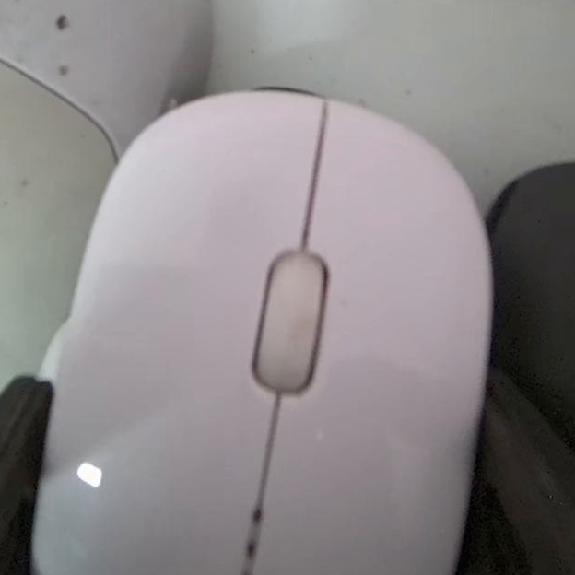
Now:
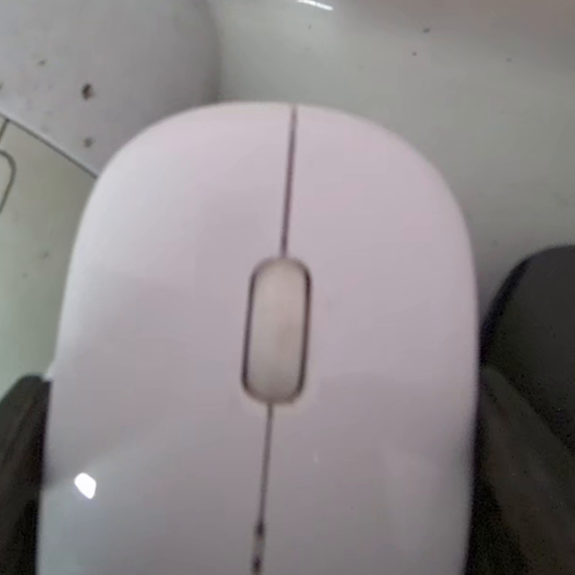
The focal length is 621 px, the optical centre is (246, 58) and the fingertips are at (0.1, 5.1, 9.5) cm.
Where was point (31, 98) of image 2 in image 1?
[7, 31]
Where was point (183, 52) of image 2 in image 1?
out of view
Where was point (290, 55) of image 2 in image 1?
out of view
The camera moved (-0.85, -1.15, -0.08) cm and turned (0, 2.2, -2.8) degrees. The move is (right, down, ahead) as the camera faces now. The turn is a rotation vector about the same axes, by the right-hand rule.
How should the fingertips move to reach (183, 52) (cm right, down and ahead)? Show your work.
Match in image 1: out of view, so can't triangulate
Depth by eye ≈ 12.6 cm
Right of the camera = (x - centre x) × depth / focal length = (183 - 246) × 12.6 / 621 = -1.3 cm
Down from the camera = (y - centre y) × depth / focal length = (52 - 58) × 12.6 / 621 = -0.1 cm
Offset = (right, down, depth) - fingertips = (-1.3, -0.1, 12.6) - (0.1, 5.1, 9.5) = (-1.4, -5.2, 3.1) cm
Between the fingers? no
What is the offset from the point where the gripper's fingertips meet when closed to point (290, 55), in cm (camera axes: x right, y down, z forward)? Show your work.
Match in image 1: out of view, so can't triangulate
Depth by eye ≈ 14.4 cm
Right of the camera = (x - centre x) × depth / focal length = (290 - 246) × 14.4 / 621 = 1.0 cm
Down from the camera = (y - centre y) × depth / focal length = (55 - 58) × 14.4 / 621 = -0.1 cm
Offset = (right, down, depth) - fingertips = (1.0, -0.1, 14.4) - (0.1, 5.1, 9.5) = (0.9, -5.2, 4.9) cm
Between the fingers? no
